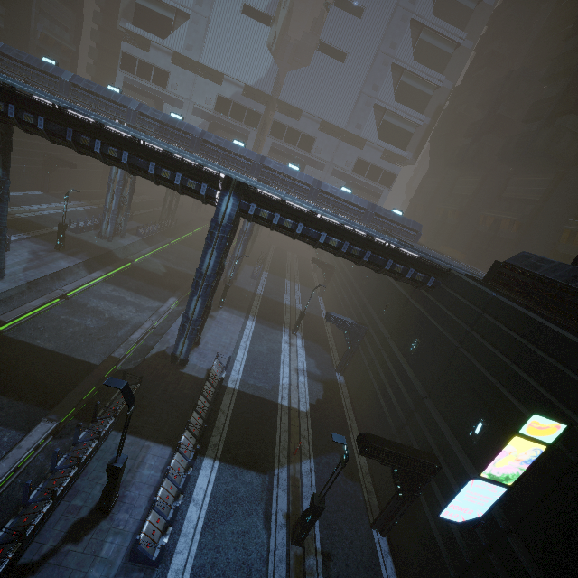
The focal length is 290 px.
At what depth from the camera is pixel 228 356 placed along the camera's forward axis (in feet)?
70.0

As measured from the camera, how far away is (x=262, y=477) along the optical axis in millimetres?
13922

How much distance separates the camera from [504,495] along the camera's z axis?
9.14 m

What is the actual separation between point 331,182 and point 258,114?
16863 mm

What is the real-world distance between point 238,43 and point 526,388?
57203 millimetres

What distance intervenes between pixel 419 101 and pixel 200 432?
189 feet

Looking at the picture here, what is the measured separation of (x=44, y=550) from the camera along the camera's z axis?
9039mm

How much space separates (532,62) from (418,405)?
5070 centimetres

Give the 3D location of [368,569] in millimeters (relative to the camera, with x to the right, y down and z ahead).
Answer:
(3343, 11727, 12086)

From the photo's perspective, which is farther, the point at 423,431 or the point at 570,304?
the point at 423,431

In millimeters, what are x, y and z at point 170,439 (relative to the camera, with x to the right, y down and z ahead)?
(-5695, 7211, 13859)

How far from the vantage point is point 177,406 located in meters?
15.7

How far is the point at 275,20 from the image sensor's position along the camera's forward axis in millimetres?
45438

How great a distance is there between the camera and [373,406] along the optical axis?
1900 centimetres

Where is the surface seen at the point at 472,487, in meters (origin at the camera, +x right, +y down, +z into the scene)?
(5.76, 6.21, 9.05)

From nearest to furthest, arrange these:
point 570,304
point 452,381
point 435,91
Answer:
point 570,304
point 452,381
point 435,91

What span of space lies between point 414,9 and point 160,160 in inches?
2083

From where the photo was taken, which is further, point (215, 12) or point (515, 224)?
point (215, 12)

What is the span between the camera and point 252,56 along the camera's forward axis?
151 feet

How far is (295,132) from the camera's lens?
49.8 m

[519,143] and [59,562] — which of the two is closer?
[59,562]

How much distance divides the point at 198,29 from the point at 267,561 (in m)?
62.3

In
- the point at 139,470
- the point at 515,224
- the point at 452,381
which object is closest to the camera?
the point at 139,470
